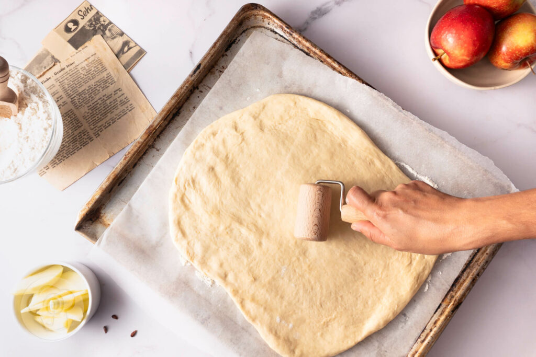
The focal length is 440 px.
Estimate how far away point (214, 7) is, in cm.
55.5
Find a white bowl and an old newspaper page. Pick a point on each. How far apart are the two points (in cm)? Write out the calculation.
White bowl: pixel (44, 331), depth ≈ 50.5 cm
Old newspaper page: pixel (92, 110), depth ≈ 54.6 cm
Gap in the image plane ≈ 26.1 cm
Depth gap = 54.6 − 50.5 = 4.1 cm
Straight-line distance = √(gap in the image plane² + depth gap²) = √(26.1² + 4.1²) = 26.4 cm
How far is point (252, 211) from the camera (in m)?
0.489
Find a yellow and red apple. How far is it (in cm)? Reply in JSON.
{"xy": [462, 36], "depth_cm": 47.2}
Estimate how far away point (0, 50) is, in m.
0.560
